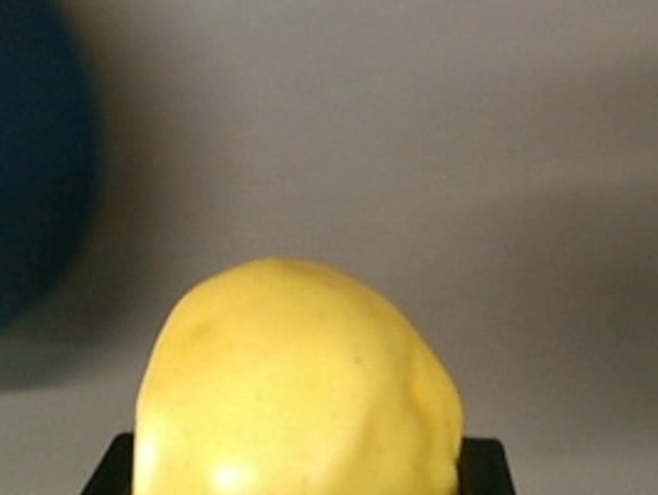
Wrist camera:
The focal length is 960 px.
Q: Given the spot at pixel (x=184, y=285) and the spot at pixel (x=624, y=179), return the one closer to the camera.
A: spot at pixel (x=624, y=179)
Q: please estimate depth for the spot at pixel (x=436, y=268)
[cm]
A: 31.5
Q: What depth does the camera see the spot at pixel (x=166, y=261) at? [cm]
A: 33.9
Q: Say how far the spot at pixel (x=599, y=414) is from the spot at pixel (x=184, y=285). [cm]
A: 14.7
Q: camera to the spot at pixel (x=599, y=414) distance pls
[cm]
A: 31.6
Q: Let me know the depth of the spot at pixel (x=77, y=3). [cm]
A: 31.9
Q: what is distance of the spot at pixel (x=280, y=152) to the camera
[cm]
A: 31.6
